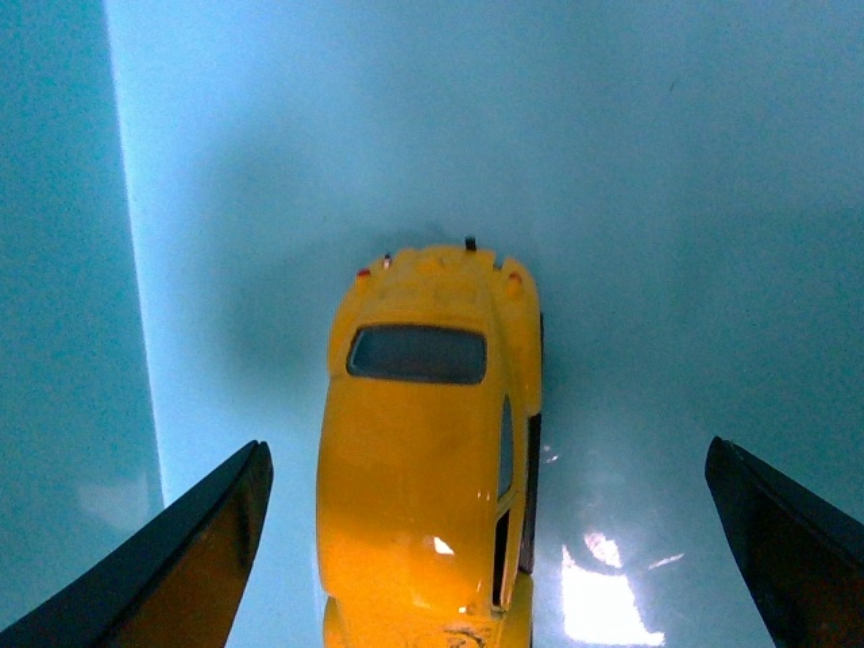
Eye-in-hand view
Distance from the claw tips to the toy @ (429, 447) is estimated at 0.013 m.
